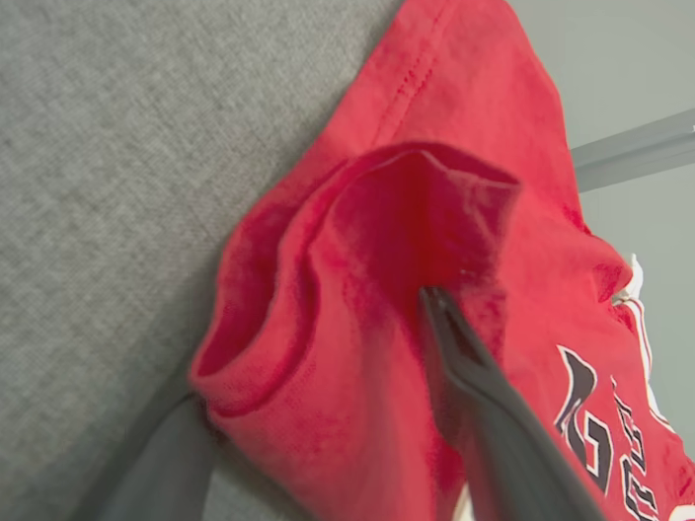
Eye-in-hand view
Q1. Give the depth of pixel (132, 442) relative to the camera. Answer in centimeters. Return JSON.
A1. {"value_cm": 7.0}

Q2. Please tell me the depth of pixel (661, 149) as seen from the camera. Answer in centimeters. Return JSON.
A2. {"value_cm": 64.3}

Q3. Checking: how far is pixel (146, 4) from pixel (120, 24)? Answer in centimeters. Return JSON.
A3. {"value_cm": 0.8}

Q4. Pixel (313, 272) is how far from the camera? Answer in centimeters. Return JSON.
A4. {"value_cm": 9.3}

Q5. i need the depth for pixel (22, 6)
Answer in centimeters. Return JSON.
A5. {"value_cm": 7.2}

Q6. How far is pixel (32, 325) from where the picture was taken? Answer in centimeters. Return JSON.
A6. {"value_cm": 6.5}

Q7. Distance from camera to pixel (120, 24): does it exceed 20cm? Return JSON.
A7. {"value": false}

